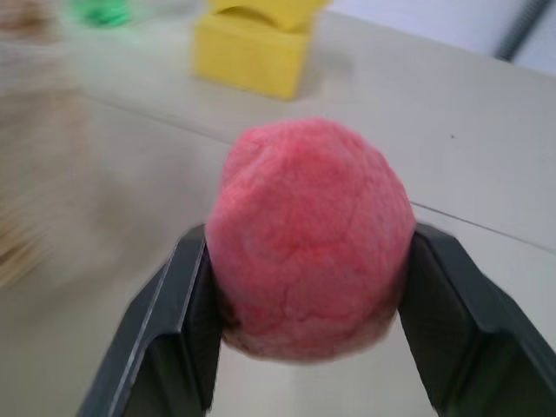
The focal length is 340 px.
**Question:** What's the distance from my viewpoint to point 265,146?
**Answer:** around 2.9 in

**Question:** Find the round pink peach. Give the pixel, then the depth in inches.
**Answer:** 308,235, 2.6 in

